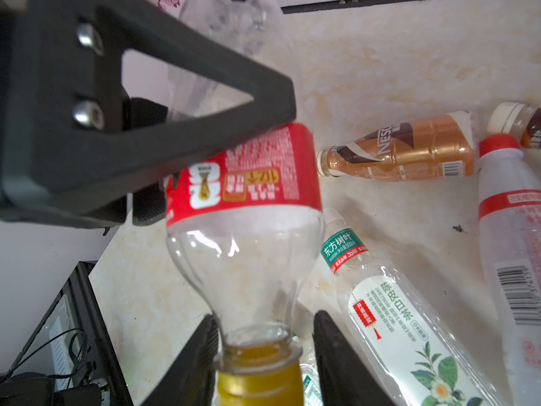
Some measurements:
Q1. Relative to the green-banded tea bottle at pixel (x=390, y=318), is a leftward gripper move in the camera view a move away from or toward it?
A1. away from

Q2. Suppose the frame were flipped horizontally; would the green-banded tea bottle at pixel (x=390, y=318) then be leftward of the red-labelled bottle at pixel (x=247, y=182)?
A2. yes

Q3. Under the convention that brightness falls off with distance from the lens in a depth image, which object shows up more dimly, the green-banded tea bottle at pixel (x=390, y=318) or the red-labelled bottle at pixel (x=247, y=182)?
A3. the green-banded tea bottle

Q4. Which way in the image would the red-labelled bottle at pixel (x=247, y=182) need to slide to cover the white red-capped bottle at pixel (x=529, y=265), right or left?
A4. right

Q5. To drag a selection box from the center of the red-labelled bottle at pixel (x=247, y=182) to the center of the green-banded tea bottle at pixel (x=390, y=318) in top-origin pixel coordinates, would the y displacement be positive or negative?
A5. positive

